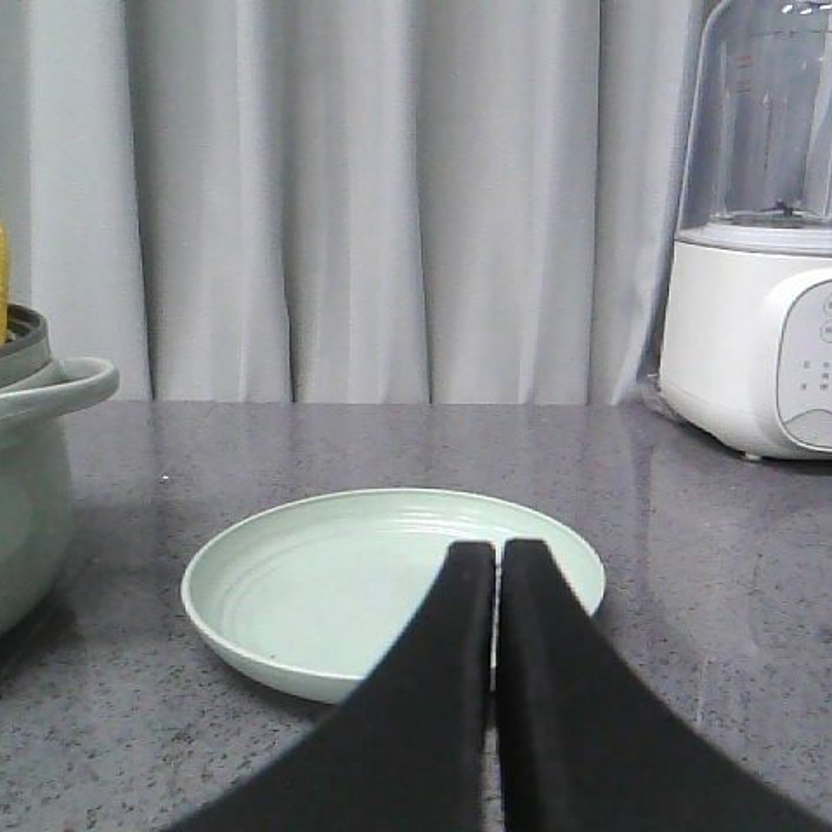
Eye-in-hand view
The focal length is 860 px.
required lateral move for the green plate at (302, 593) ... Left.
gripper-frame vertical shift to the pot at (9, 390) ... Down 0.057 m.
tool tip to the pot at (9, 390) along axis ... 0.232 m.
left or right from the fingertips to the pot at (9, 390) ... Left.
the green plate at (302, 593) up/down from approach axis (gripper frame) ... Down 0.180 m.
